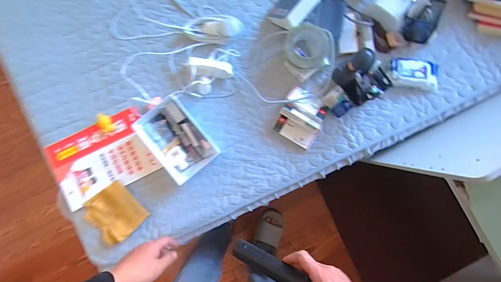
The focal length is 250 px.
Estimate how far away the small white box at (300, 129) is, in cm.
74.7
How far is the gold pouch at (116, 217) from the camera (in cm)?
74.4
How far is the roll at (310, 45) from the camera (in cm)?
71.9
